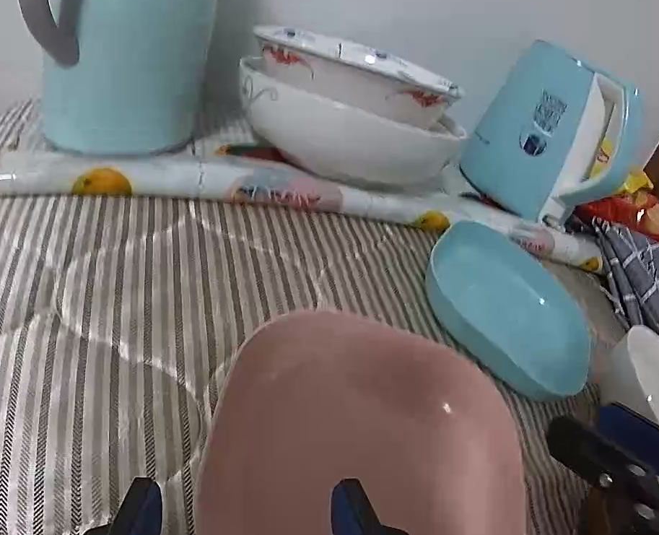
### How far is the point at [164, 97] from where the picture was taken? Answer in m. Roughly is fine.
Close to 0.29 m.

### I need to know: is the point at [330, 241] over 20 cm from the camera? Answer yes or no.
yes

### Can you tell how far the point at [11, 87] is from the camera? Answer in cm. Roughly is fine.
33 cm from the camera.

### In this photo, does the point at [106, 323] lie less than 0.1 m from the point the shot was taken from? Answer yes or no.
no

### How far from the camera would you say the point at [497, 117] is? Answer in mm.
Maybe 450 mm.

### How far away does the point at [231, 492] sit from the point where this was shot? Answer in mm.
I'd say 141 mm.

